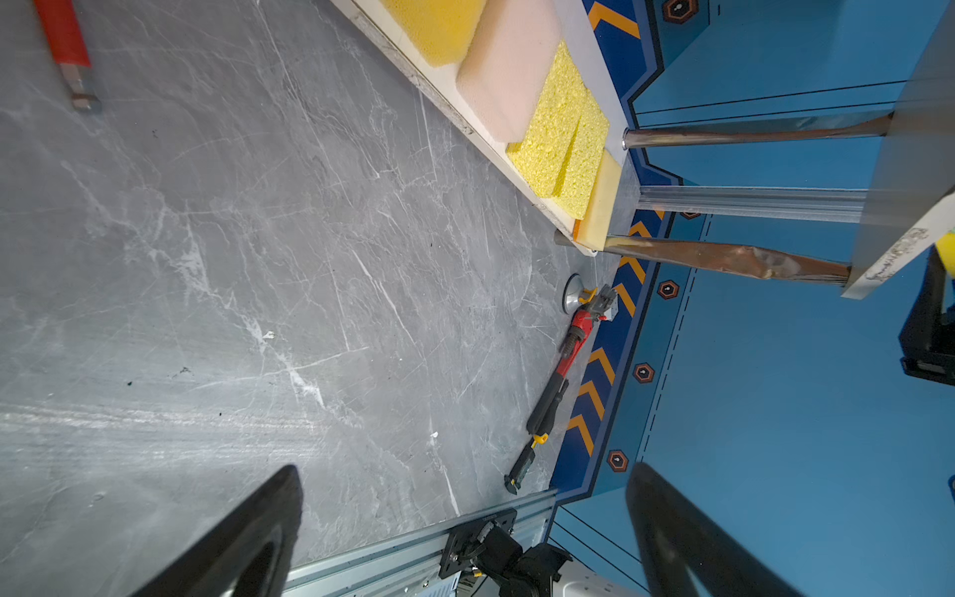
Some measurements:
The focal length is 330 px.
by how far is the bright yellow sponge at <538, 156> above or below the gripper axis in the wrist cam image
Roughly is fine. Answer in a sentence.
Move 2 inches up.

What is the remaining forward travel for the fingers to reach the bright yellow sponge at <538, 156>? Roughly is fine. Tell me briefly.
Around 12 inches forward.

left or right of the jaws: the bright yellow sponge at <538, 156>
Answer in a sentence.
For the bright yellow sponge at <538, 156>, it's right.

